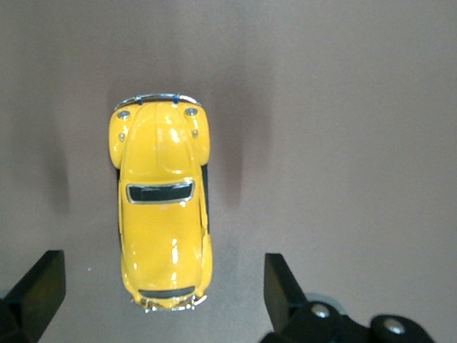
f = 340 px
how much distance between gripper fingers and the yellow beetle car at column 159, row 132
6.3 centimeters.

